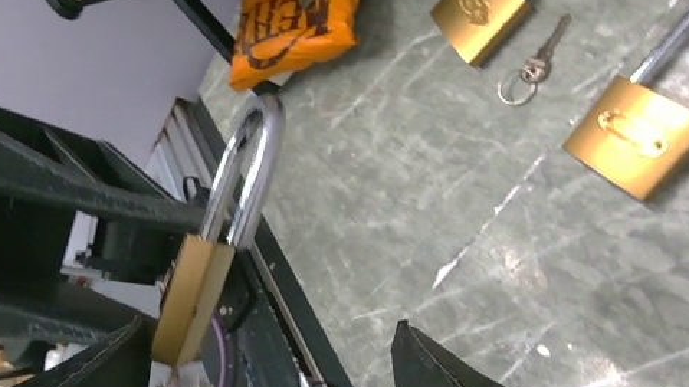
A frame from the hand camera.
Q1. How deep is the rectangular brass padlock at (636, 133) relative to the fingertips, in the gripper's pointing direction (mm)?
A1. 150 mm.

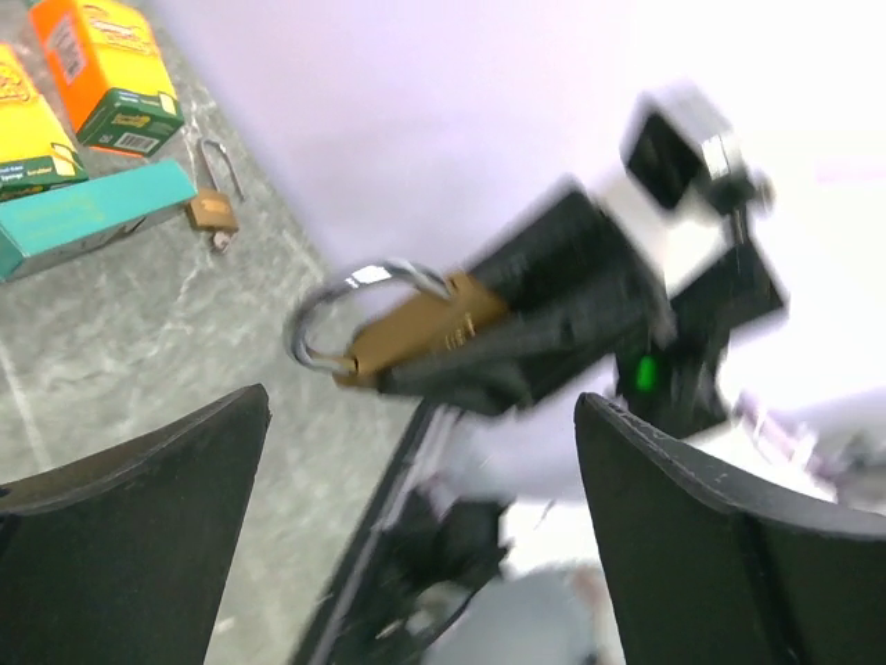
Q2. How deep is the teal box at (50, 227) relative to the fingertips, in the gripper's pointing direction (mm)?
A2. 227 mm.

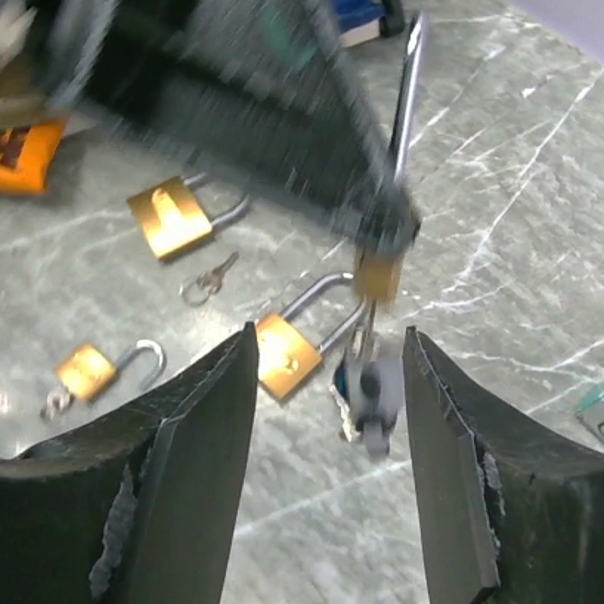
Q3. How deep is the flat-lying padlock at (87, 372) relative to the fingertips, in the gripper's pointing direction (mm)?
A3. 135 mm.

